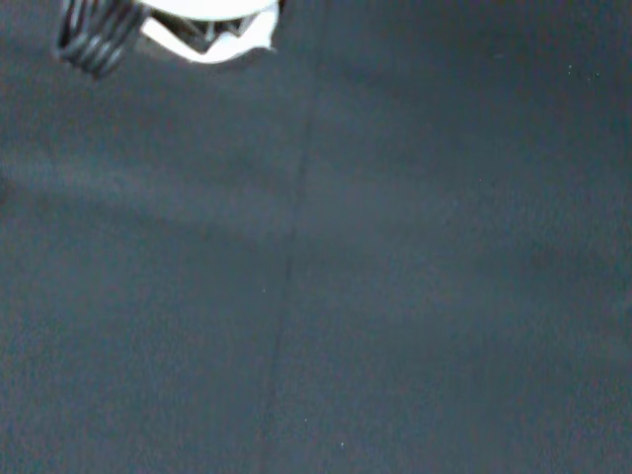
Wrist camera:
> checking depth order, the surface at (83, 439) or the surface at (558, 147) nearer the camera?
the surface at (83, 439)
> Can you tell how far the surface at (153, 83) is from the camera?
32.6 centimetres
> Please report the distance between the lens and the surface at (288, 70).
35.4 centimetres
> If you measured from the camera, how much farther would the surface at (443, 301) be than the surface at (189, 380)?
5.0 centimetres
